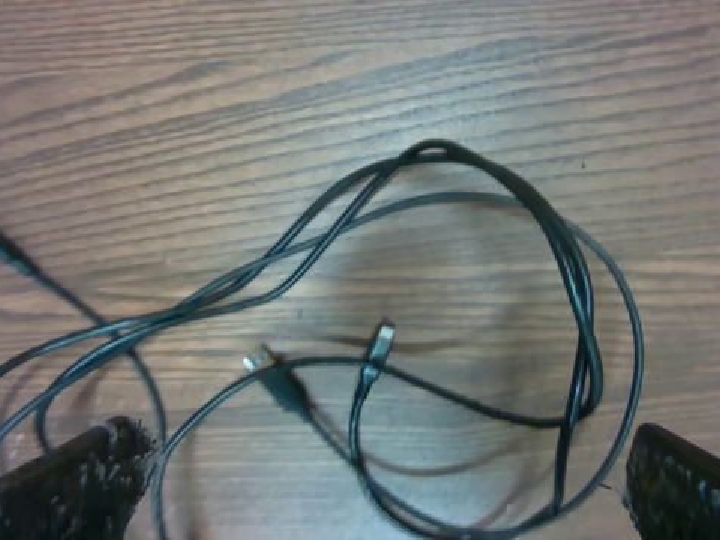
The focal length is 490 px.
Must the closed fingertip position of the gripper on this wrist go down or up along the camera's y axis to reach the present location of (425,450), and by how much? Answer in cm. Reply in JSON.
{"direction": "down", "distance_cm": 6.8}

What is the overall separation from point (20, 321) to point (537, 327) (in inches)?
11.54

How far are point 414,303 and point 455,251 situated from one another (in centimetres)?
3.6

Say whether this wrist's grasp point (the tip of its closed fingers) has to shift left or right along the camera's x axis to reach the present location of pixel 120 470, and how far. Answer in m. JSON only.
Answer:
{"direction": "left", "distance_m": 0.050}

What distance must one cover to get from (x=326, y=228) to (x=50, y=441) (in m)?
0.204

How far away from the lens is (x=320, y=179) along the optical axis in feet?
0.878

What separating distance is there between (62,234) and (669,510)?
0.307 m

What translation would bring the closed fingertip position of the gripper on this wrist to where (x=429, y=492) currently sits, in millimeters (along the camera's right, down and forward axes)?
(33, 93, 181)

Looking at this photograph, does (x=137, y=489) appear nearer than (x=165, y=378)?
Yes

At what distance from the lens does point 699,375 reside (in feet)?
0.837

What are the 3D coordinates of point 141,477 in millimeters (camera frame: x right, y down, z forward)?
(-43, 41, 99)

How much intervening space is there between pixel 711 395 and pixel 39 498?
304 mm

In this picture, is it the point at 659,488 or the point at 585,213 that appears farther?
the point at 585,213

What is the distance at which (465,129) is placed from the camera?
258 millimetres

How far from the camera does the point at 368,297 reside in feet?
0.886

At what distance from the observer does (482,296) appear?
264mm

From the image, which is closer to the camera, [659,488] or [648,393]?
[659,488]

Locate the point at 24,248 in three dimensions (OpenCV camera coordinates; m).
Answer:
(-0.189, -0.012, 0.288)

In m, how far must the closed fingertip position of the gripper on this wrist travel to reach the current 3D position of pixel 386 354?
0.175

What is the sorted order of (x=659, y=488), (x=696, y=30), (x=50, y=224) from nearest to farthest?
1. (x=659, y=488)
2. (x=696, y=30)
3. (x=50, y=224)

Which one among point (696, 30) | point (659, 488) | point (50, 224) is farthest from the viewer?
point (50, 224)

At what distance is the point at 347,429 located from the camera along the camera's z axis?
10.93 inches

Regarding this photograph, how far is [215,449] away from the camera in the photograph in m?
0.286

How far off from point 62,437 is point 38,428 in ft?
0.049

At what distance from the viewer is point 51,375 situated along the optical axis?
292mm

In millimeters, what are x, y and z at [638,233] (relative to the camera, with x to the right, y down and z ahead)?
(151, -20, 253)

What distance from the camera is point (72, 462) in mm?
78
